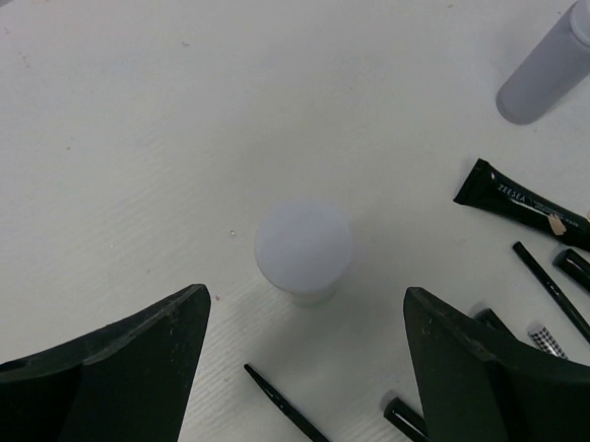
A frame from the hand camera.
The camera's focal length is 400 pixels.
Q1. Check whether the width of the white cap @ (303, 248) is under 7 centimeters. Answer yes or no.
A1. yes

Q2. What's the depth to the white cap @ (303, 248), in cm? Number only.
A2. 11.8

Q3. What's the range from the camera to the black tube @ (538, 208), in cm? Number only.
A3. 22.3

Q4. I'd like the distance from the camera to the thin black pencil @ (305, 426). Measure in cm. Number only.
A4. 21.5

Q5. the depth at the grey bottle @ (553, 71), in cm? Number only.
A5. 20.3

